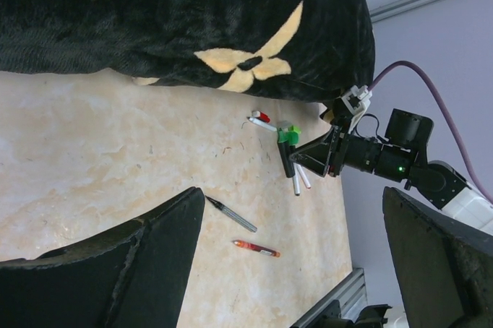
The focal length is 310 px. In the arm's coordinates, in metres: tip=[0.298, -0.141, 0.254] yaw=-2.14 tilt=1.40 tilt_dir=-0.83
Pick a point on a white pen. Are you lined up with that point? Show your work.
White pen: at (256, 121)
Going straight down, the gripper lands at: (58, 232)
Gap right in the picture ≈ 0.253 m
Gap up in the picture ≈ 0.222 m
Picture right, in the arm's axes = (cos(yaw), sin(yaw)) = (cos(-2.14), sin(-2.14)) = (-0.539, -0.842)
Picture up, in the arm's axes = (-sin(yaw), cos(yaw)) = (0.842, -0.539)
Move = gap right × picture right + gap up × picture up = 0.253 × (-0.539, -0.842) + 0.222 × (0.842, -0.539) = (0.051, -0.333) m
Target = tip + move = (0.298, -0.141) + (0.051, -0.333) = (0.349, -0.474) m
Length of the move = √(0.051² + (-0.333)²) = 0.337 m
Lined up (within 0.02 m)? 0.337 ≥ 0.02, so no
